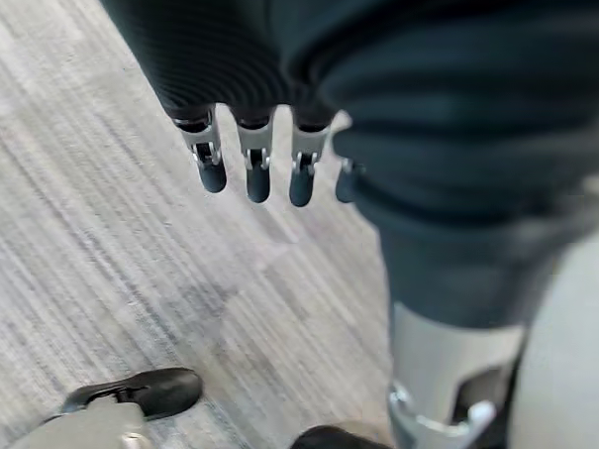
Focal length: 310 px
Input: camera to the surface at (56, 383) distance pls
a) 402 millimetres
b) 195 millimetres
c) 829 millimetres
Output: a
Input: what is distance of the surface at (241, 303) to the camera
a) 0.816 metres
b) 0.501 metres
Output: b
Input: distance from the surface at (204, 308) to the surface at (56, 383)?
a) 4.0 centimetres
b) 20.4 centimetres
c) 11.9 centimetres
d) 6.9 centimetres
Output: b
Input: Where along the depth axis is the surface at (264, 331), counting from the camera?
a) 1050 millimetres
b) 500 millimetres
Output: b
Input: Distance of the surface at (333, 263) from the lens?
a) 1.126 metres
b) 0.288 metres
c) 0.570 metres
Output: c
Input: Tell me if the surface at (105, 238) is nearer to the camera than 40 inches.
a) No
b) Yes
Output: b
